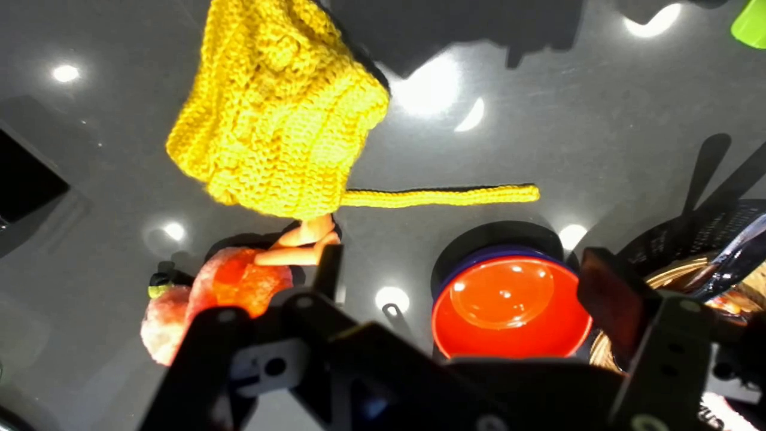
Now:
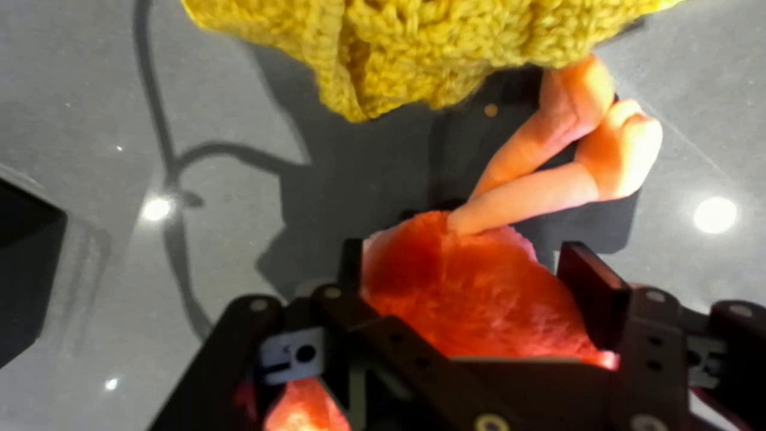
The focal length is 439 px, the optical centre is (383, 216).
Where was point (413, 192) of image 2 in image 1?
[253, 233]
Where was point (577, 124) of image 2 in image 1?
[311, 238]
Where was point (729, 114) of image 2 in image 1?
[379, 245]
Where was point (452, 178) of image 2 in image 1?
[271, 233]
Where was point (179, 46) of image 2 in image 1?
[158, 139]
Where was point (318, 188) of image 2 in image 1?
[209, 217]
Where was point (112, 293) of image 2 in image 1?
[84, 229]
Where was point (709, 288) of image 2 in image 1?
[364, 306]
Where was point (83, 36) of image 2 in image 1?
[109, 117]
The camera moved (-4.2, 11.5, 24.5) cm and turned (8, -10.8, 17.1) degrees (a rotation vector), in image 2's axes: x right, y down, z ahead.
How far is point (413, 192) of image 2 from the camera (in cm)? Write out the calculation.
Match in image 1: (253, 233)
Lens distortion: small
Corrected for the turn = (253, 233) rotated by (-8, 10.8, -17.1) degrees = (356, 318)
Disparity in y = 318 - 192 = 126 px
Pixels from centre = 318 - 216 = 102 px
Depth = (focal length * move down - pixels from centre * move ahead) / disparity = (439 * 11.5 - 102 * 24.5) / 126 = (5048.5 - 2499) / 126 = 2549.5 / 126 = 20.2 cm
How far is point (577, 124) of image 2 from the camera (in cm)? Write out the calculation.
Match in image 1: (311, 238)
Lens distortion: small
Corrected for the turn = (311, 238) rotated by (-8, 10.8, -17.1) degrees = (412, 307)
Disparity in y = 307 - 124 = 183 px
Pixels from centre = 307 - 216 = 91 px
Depth = (focal length * move down - pixels from centre * move ahead) / disparity = (439 * 11.5 - 91 * 24.5) / 183 = (5048.5 - 2229.5) / 183 = 2819 / 183 = 15.4 cm
